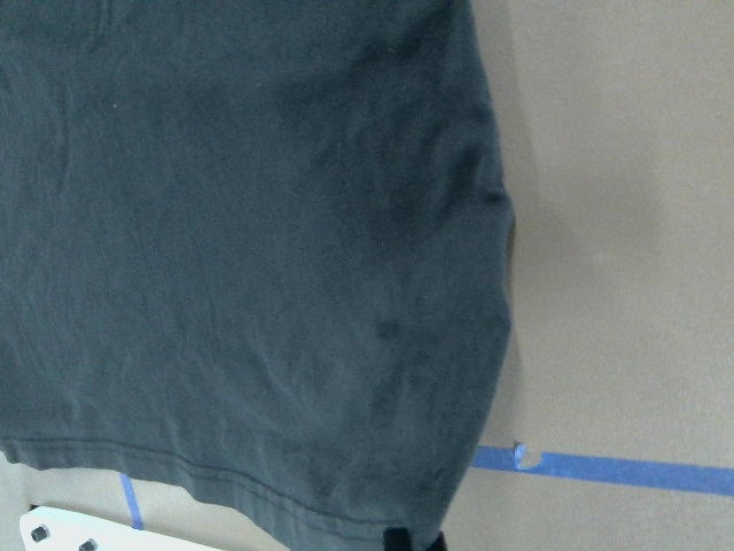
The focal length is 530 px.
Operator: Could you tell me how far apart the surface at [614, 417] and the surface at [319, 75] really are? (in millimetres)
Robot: ~172 millimetres
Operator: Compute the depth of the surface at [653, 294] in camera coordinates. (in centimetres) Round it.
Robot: ~18 centimetres
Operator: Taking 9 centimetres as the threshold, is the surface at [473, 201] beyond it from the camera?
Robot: yes
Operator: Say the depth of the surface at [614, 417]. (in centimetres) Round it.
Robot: ~19 centimetres
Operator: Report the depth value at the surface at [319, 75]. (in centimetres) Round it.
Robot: ~21 centimetres
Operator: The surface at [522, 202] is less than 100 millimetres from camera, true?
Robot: no
